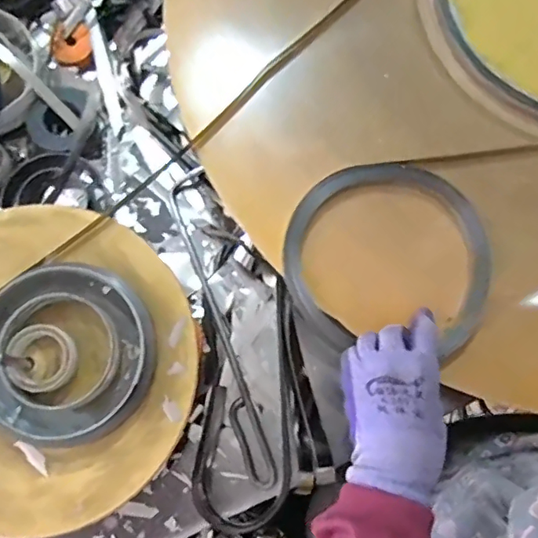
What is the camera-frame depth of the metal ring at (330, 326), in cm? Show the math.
Opposite edges: (282, 260), (491, 260)
Physical size across the line of sight ≈ 18.7 cm
Size in the image = 491 - 282 = 209 px
Focal length ≈ 530 px
Distance = focal length × physical size / size in the image = 530 × 18.7 / 209 = 47.4 cm
